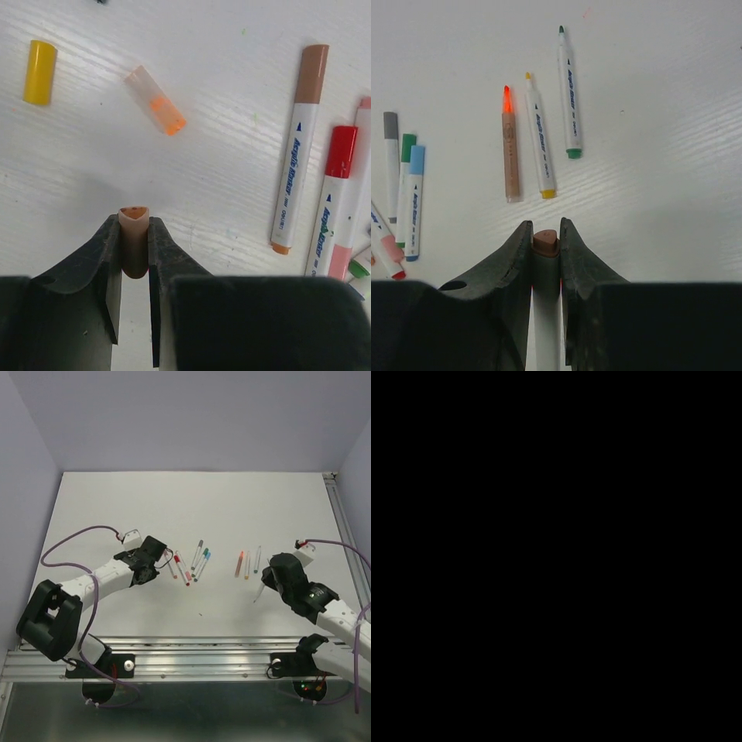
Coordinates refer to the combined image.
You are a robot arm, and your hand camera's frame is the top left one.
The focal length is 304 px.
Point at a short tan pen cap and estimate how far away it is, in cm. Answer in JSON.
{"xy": [134, 246], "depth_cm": 12.8}
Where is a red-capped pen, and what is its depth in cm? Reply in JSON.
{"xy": [332, 197], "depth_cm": 18.4}
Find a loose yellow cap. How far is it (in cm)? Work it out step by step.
Location: (39, 71)
Opposite edges: (35, 104), (44, 42)
Span in the image = sqrt((44 - 35)**2 + (104 - 42)**2) = 63 px
True span ~ 3.1 cm
Distance = focal length * true span / span in the image = 304 * 3.1 / 63 = 15.0 cm
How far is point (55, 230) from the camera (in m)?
0.182
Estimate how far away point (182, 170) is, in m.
0.179
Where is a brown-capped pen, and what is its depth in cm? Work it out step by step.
Location: (301, 146)
Opposite edges: (281, 253), (316, 44)
Span in the image = sqrt((316 - 281)**2 + (253 - 44)**2) = 212 px
True span ~ 12.2 cm
Distance = focal length * true span / span in the image = 304 * 12.2 / 212 = 17.5 cm
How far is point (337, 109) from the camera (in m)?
0.176
